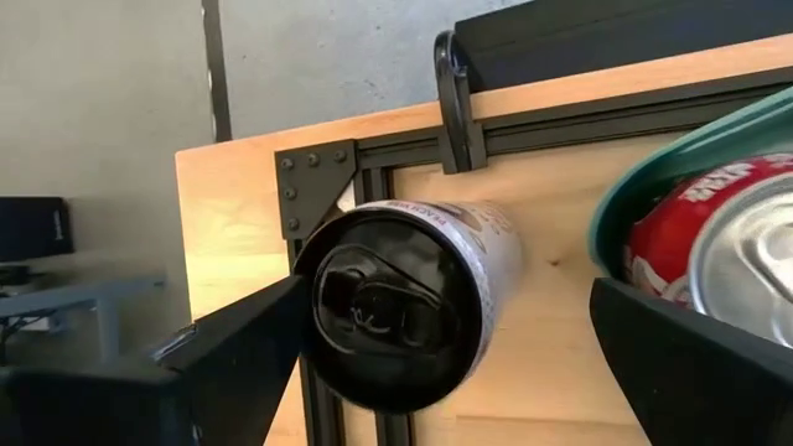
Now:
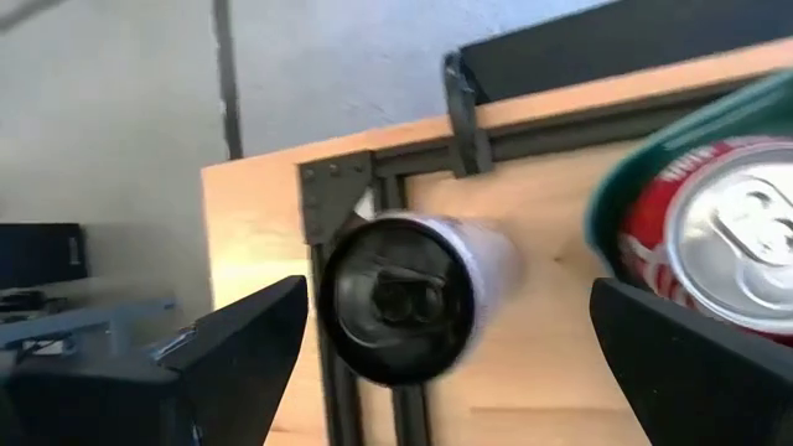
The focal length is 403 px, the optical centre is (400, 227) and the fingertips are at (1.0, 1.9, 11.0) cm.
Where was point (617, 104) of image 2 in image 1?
[625, 99]
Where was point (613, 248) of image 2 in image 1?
[618, 264]
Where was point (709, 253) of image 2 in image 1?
[739, 292]
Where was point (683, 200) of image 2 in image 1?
[714, 226]
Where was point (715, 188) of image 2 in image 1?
[752, 215]
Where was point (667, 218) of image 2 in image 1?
[693, 248]
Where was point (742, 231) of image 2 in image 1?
[779, 268]
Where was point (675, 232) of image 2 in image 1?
[700, 264]
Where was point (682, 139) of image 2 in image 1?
[699, 144]
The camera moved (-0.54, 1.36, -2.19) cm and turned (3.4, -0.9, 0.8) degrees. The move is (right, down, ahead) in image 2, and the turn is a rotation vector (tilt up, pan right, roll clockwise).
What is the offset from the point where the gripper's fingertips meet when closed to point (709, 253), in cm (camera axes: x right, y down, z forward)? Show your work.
Same point in image 1: (739, 292)
Lens distortion: small
With the camera's turn undone = (739, 292) rotated by (-3.4, 0.9, -0.8) degrees = (755, 313)
Shift in y = 313 - 253 = 60 px
Pixels from centre = 313 - 227 = 86 px
Depth = (focal length * move down - pixels from centre * move ahead) / shift = (403 * 1.36 - 86 * (-2.19)) / 60 = (548.08 - (-188.34)) / 60 = 736.42 / 60 = 12.3 cm
Right of the camera ~ 9.6 cm
Down from the camera ~ 0.8 cm
Offset = (right, down, depth) - fingertips = (9.6, 0.8, 12.3) - (1.0, 1.9, 11.0) = (8.6, -1.1, 1.3) cm
Between the fingers? no
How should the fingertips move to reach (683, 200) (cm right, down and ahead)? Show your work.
Same point in image 1: (714, 226)
Lens distortion: small
With the camera's turn undone = (714, 226) rotated by (-3.4, 0.9, -0.8) degrees = (725, 246)
Shift in y = 246 - 200 = 46 px
Pixels from centre = 246 - 227 = 19 px
Depth = (focal length * move down - pixels from centre * move ahead) / shift = (403 * 1.36 - 19 * (-2.19)) / 46 = (548.08 - (-41.61)) / 46 = 589.69 / 46 = 12.8 cm
Right of the camera = (x - centre x) * depth / focal length = (683 - 400) * 12.8 / 403 = 9.0 cm
Down from the camera = (y - centre y) * depth / focal length = (200 - 227) * 12.8 / 403 = -0.9 cm
Offset = (right, down, depth) - fingertips = (9.0, -0.9, 12.8) - (1.0, 1.9, 11.0) = (8.0, -2.8, 1.8) cm
Between the fingers? no
